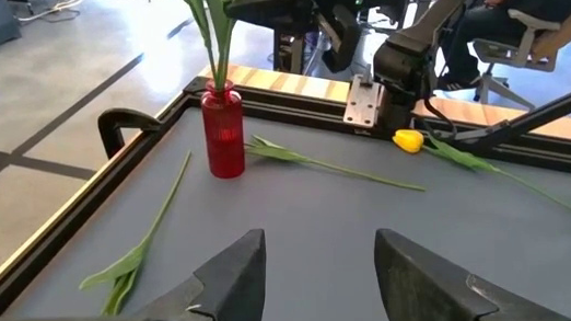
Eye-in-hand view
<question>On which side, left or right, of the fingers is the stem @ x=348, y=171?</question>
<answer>I'm going with right.</answer>
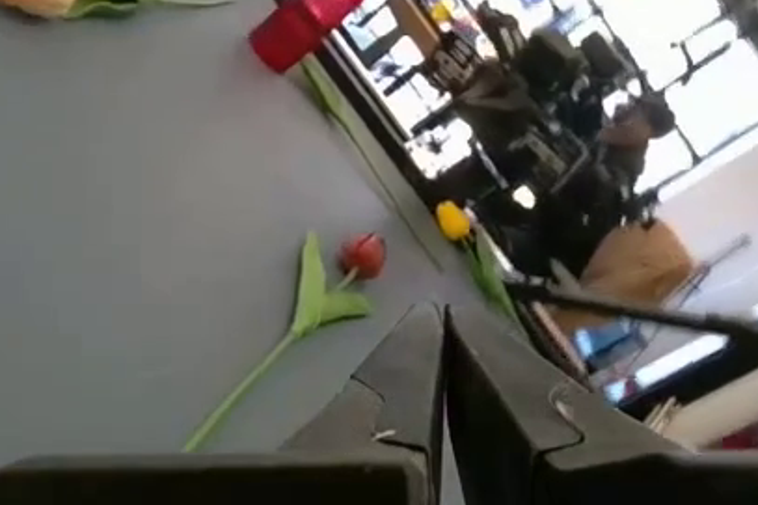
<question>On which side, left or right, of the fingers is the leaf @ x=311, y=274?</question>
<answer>I'm going with left.</answer>
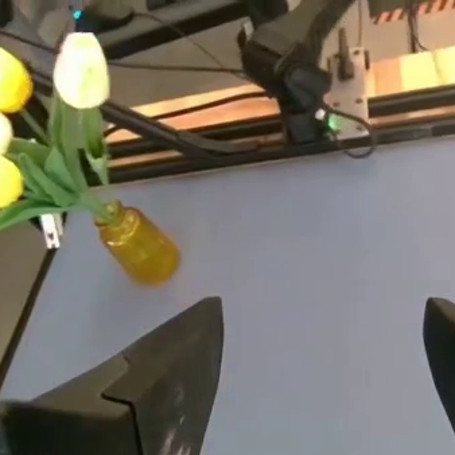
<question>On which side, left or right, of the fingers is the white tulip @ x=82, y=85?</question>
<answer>I'm going with left.</answer>
